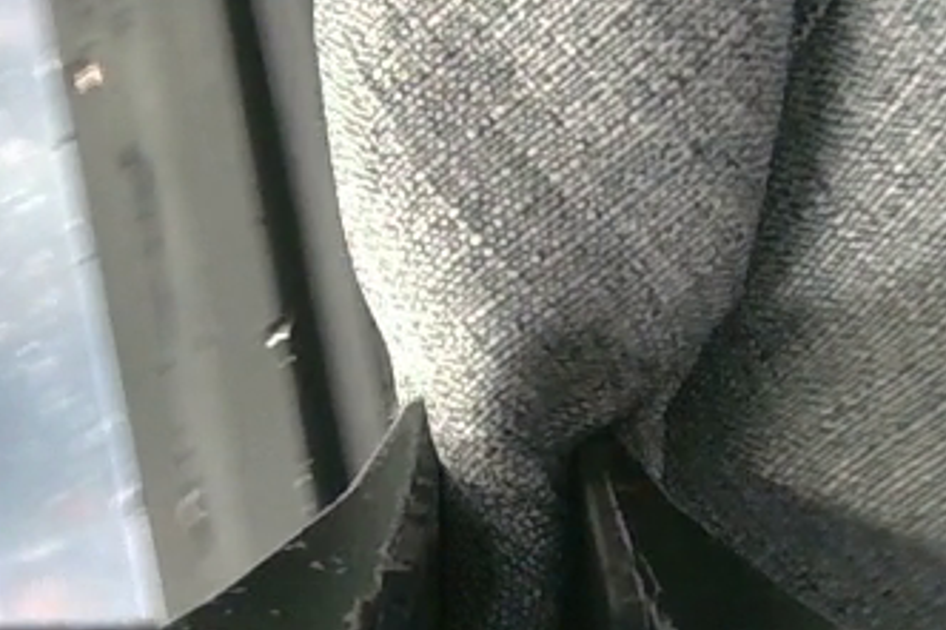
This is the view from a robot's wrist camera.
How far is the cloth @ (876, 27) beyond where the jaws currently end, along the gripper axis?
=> 0.2 inches
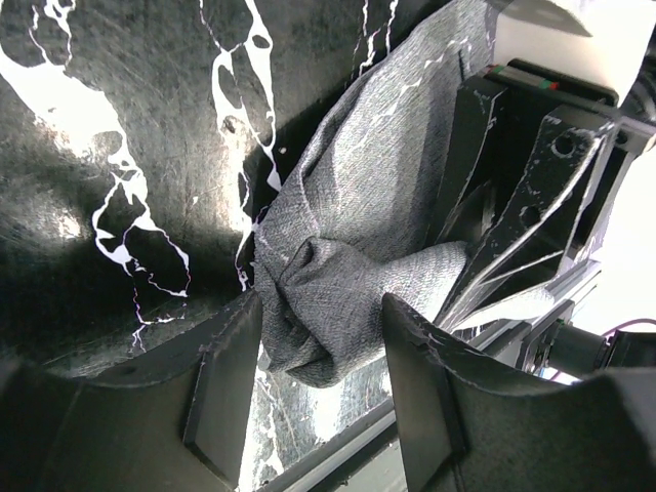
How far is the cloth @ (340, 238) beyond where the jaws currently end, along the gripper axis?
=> 1.6 inches
